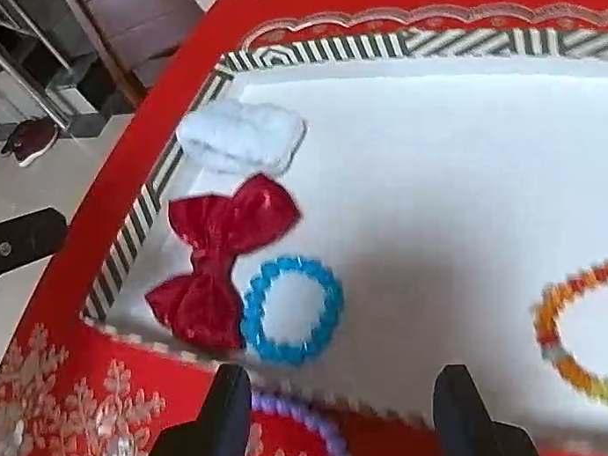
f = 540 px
- With y growing downward, would a filter keeping objects whose y is greater than the y of the red bow keep the white fluffy scrunchie?
a: no b: yes
- a
- If the picture were mirrored top-to-bottom, would the white fluffy scrunchie then sit nearer the top edge than the red bow?
a: yes b: no
- b
